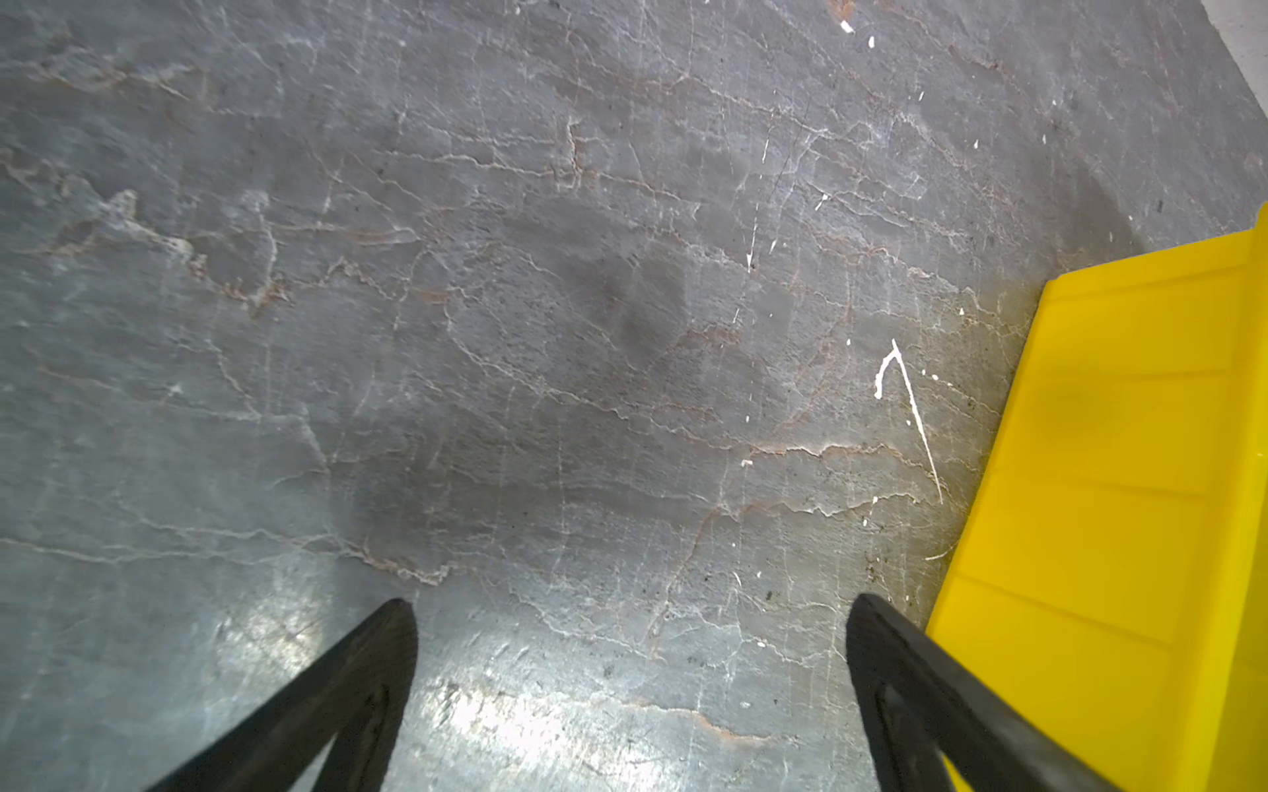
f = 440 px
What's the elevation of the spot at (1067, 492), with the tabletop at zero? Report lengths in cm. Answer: Approx. 3.5 cm.
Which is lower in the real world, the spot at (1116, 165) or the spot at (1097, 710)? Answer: The spot at (1116, 165).
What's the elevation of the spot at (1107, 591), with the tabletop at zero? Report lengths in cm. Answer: Approx. 5.2 cm.
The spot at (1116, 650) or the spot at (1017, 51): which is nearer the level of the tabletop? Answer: The spot at (1017, 51).
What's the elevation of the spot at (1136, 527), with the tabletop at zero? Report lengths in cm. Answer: Approx. 5.6 cm.
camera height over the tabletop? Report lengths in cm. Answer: Approx. 13.6 cm.
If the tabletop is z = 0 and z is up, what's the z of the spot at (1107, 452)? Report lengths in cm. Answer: Approx. 4.4 cm.
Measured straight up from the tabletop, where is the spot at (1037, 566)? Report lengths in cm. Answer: Approx. 3.2 cm.
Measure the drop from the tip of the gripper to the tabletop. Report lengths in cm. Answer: Approx. 4.5 cm.
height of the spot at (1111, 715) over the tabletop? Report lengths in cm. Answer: Approx. 5.9 cm.
